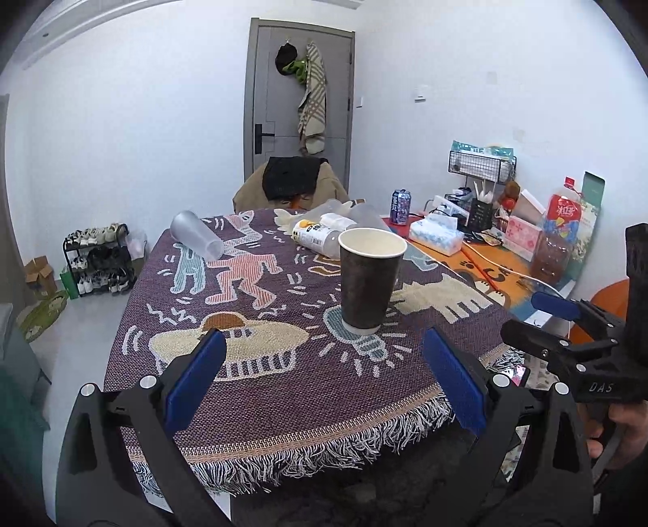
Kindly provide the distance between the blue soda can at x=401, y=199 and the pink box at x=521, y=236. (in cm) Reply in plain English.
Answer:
Just about 44.5 centimeters.
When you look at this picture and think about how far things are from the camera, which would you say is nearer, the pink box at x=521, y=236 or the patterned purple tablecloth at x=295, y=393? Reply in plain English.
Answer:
The patterned purple tablecloth is in front.
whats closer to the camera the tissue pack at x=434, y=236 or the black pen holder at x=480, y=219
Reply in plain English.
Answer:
The tissue pack is closer.
